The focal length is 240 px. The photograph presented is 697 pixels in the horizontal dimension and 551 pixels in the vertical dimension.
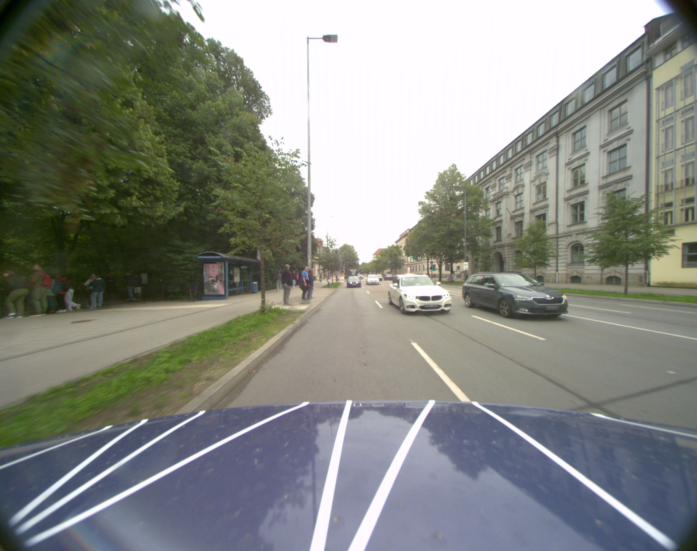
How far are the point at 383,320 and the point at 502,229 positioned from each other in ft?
139

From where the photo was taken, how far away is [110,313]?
1024 cm

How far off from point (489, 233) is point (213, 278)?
40.0 meters

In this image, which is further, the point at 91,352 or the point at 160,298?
the point at 160,298

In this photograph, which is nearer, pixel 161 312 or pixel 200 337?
pixel 200 337

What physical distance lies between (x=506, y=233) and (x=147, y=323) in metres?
45.7

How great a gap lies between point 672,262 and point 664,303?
1349cm

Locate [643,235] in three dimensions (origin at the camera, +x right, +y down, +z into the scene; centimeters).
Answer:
(1753, -255, 1459)

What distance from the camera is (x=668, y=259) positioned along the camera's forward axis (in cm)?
1971

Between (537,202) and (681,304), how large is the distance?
27.4 m

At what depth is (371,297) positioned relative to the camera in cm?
1499

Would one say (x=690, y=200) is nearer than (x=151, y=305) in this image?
No

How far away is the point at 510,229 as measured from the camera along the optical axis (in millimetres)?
39164

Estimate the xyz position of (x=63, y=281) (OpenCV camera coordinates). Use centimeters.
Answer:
(-1227, 14, 1050)

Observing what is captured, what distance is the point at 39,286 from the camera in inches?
332

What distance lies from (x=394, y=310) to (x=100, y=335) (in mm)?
8828

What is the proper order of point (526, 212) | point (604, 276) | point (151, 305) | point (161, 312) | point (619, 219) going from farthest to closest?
1. point (526, 212)
2. point (604, 276)
3. point (619, 219)
4. point (151, 305)
5. point (161, 312)

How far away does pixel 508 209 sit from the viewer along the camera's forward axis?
39.3 m

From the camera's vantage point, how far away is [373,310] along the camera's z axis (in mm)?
10140

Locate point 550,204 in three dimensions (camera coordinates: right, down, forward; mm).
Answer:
(25747, -9512, 31436)

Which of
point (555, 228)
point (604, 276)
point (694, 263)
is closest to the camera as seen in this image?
point (694, 263)

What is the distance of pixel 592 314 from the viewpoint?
8.01 m

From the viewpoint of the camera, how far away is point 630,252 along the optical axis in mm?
14865
